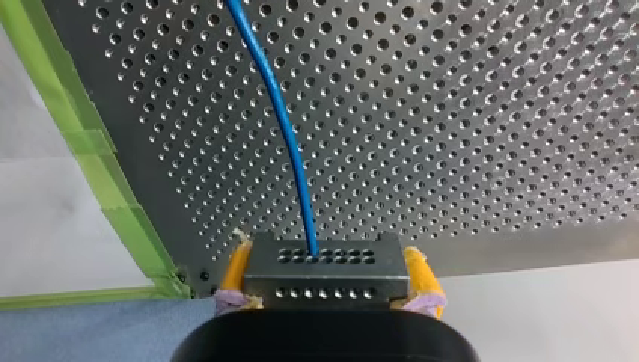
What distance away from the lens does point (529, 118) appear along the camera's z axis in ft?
1.239

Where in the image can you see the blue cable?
(285, 121)

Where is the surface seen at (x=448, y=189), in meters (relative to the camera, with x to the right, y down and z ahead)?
(0.120, -0.004, 0.430)

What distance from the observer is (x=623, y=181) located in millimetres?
415

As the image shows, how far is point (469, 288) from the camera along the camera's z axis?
565mm

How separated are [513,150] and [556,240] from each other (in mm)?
132

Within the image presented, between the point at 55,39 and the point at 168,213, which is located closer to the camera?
the point at 55,39

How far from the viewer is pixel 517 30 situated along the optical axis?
0.332 metres

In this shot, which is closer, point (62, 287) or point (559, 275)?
point (559, 275)

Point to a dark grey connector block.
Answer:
[324,279]

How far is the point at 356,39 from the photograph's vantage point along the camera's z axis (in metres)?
0.341

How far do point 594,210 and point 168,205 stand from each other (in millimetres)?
420

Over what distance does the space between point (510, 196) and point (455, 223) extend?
0.058m

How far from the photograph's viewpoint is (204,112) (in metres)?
0.387

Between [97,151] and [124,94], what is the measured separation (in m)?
0.073

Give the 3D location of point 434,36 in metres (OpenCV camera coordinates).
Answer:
(0.085, -0.117, 0.340)

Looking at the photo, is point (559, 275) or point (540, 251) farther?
point (559, 275)

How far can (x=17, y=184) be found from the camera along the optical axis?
18.04 inches

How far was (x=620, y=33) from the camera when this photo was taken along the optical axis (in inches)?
12.99
